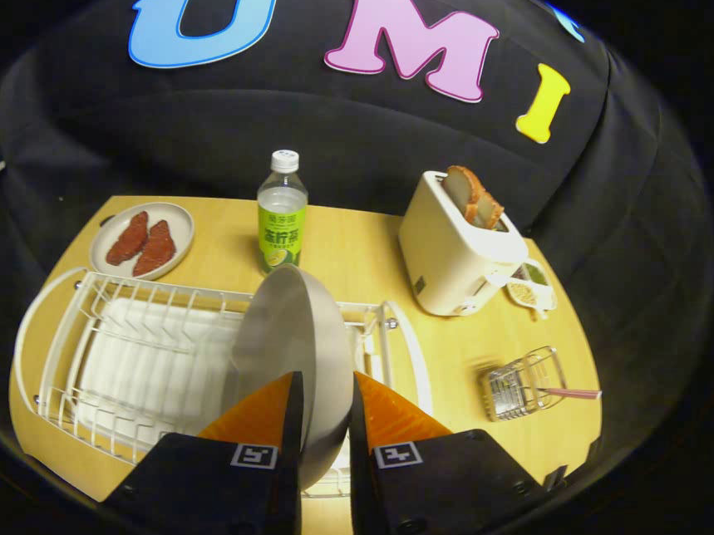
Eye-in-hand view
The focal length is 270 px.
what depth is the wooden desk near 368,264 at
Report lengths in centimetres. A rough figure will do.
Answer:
I'd say 46 cm.
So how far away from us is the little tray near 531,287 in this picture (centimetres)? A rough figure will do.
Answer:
49 cm, roughly.
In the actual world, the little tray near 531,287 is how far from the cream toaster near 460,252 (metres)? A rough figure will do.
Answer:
The distance is about 0.31 m.
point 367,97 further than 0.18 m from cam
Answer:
Yes.
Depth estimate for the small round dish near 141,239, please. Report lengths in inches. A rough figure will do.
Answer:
Roughly 14 in.
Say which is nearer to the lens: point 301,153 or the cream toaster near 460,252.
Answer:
The cream toaster near 460,252 sits closer.
